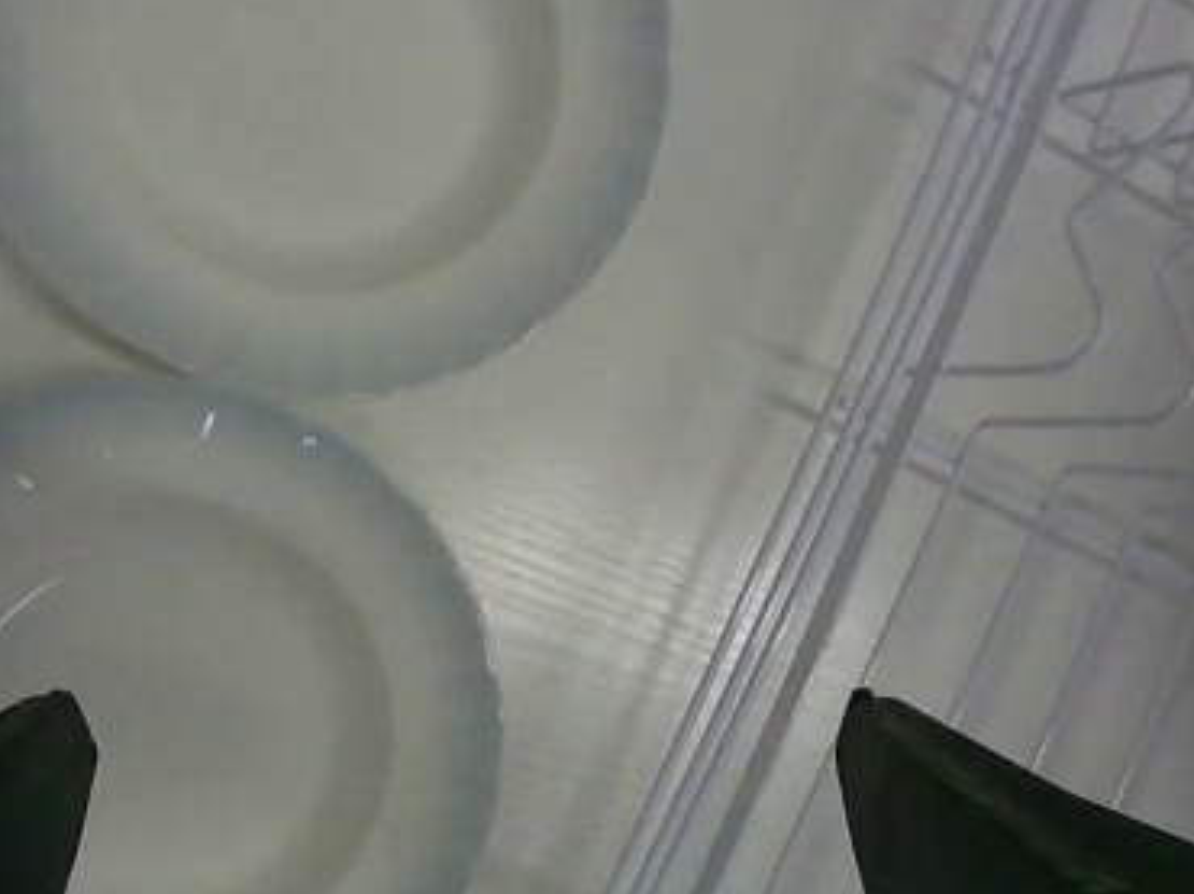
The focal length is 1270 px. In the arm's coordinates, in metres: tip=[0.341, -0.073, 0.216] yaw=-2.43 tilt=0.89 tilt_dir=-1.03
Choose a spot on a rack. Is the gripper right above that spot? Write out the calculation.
Rack: at (1150, 401)
Going straight down, the gripper lands at: (335, 637)
Offset right in the image ≈ 0.256 m
Offset up in the image ≈ 0.070 m
Image right, in the arm's axes = (cos(yaw), sin(yaw)) = (cos(-2.43), sin(-2.43)) = (-0.757, -0.653)
Image up, in the arm's axes = (-sin(yaw), cos(yaw)) = (0.653, -0.757)
Move = offset right * image right + offset up * image up = 0.256 * (-0.757, -0.653) + 0.070 * (0.653, -0.757) = (-0.148, -0.220) m
Goal = tip + move = (0.341, -0.073) + (-0.148, -0.220) = (0.193, -0.293) m
Length of the move = sqrt((-0.148)^2 + (-0.220)^2) = 0.265 m
Lined up (within 0.02 m)? 0.265 >= 0.02, so no
